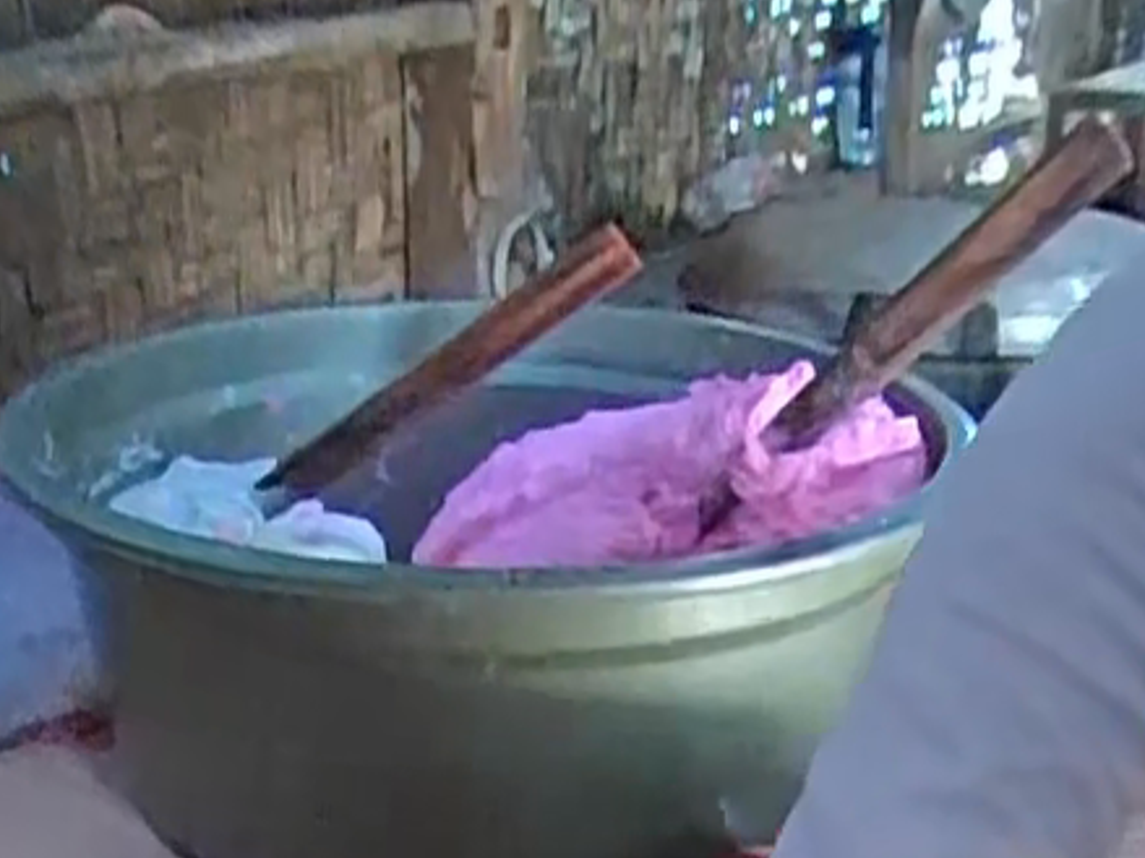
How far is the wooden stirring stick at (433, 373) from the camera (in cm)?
68.1
